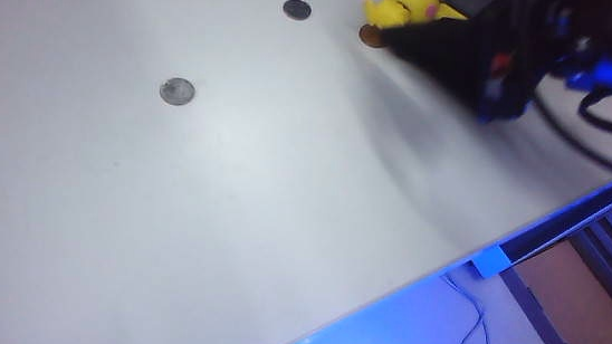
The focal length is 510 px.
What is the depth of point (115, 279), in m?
0.226
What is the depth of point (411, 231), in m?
0.262
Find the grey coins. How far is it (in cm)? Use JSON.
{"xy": [178, 93], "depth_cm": 28.2}
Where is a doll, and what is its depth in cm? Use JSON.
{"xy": [401, 2], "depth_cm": 31.8}
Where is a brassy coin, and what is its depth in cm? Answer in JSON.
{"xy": [371, 37], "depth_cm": 32.7}
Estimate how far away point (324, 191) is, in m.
0.266
